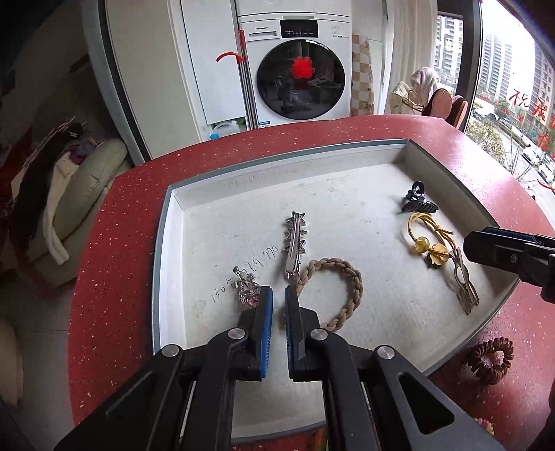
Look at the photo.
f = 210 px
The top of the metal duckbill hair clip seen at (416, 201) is 2.6cm above the tabletop.
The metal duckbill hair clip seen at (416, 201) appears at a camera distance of 17.1cm.
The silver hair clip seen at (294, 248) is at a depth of 15.9cm.
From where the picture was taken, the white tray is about 20.3cm away.
